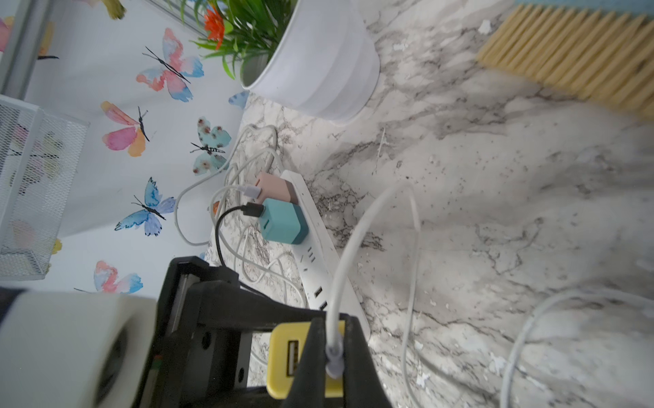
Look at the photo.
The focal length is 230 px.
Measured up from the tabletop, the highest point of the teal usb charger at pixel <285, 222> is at three inches.
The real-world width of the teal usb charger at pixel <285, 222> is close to two inches.
